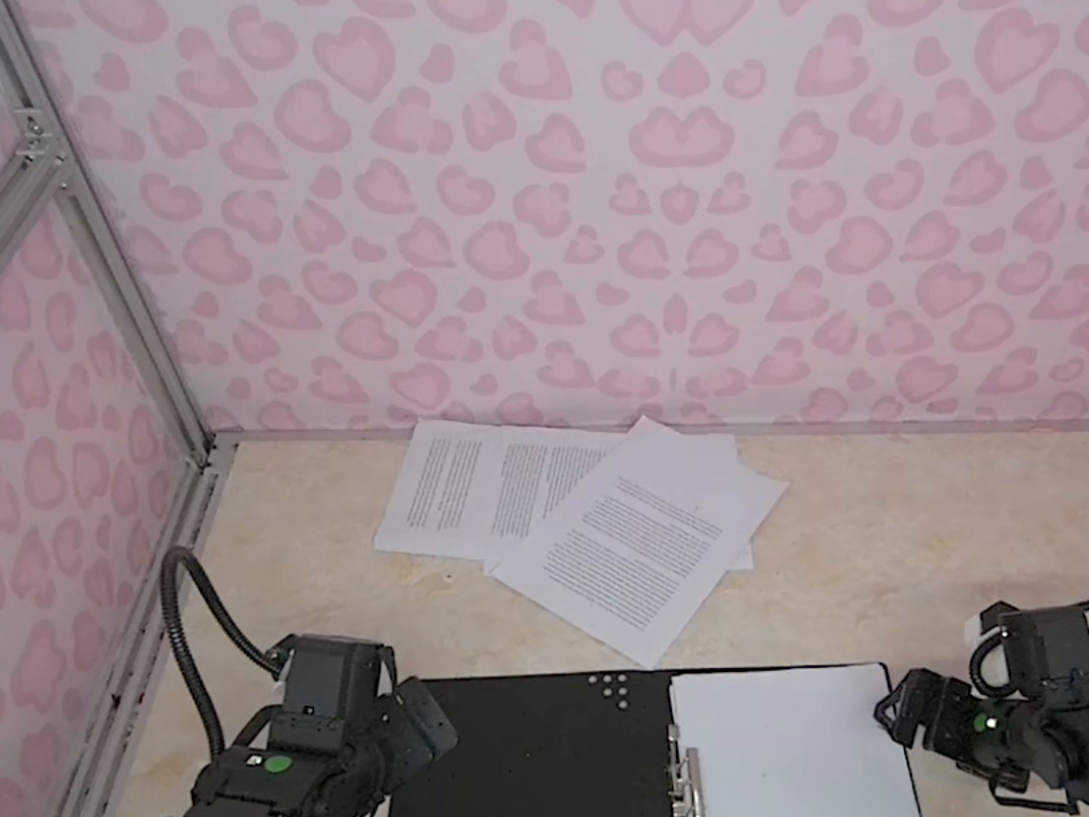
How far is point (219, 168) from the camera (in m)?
1.00
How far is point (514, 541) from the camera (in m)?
1.13
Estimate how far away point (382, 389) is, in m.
1.22
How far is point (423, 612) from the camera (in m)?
1.08
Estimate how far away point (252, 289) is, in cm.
110.9
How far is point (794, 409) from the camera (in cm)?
125.5
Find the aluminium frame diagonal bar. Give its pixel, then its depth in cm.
(32, 172), 90.6 cm
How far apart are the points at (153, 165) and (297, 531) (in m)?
0.41
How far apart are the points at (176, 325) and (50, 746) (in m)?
0.48
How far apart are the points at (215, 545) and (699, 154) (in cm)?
68.2
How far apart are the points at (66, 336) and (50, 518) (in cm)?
18.6
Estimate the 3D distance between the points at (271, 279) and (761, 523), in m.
0.60
